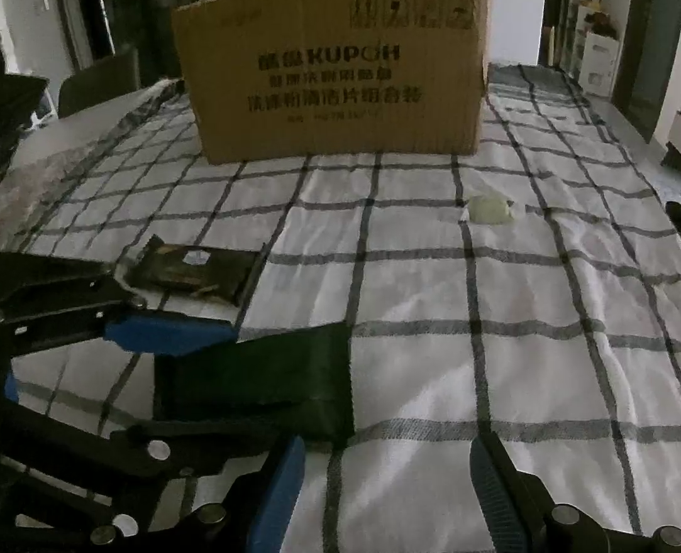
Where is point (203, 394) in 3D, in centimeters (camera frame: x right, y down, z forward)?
(-5.9, 4.7, 15.1)

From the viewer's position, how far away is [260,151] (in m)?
0.318

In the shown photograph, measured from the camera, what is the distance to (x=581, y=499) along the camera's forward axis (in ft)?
0.356

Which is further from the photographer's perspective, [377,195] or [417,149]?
[417,149]

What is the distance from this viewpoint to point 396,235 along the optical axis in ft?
0.754

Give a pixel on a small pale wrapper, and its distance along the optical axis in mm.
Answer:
[492,210], 233 mm

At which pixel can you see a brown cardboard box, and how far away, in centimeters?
(338, 72), 25.8 centimeters

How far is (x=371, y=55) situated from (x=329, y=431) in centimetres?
24.3

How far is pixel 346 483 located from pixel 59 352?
0.200 m

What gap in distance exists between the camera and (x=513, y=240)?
0.216 metres

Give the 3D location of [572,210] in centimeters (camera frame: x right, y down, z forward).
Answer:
(15.7, -5.1, 23.1)

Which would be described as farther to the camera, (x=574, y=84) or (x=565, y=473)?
(x=574, y=84)

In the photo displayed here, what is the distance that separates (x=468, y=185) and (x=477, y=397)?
0.166 meters

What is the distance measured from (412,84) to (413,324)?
18.3cm

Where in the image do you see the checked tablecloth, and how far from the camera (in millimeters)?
(539, 355), 158 millimeters

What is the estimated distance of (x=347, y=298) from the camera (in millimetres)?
198

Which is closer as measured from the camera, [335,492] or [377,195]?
[335,492]

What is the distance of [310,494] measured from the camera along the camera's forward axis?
5.09 inches

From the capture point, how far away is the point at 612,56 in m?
2.294

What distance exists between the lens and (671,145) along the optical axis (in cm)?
163.0
